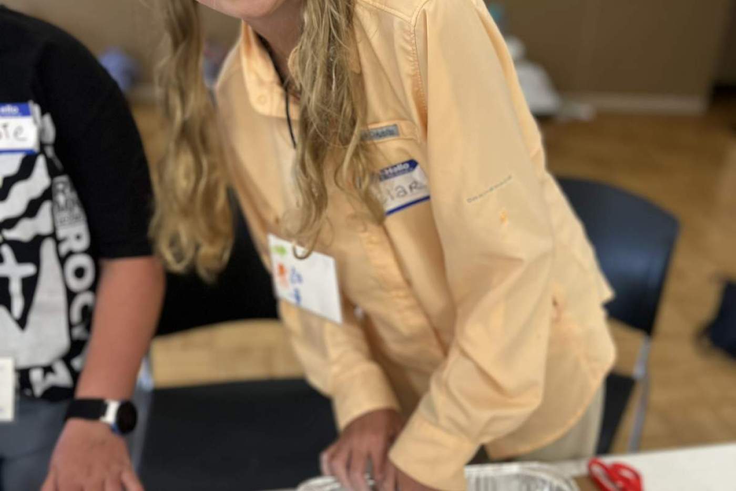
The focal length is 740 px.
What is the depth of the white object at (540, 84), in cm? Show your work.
Opposite edges: (527, 60), (550, 116)
Actual size ~ 32.2 cm
Size in pixels = sqrt((550 - 527)**2 + (116 - 60)**2) = 61 px
Depth = focal length * actual size / size in pixels = 740 * 32.2 / 61 = 390.6 cm
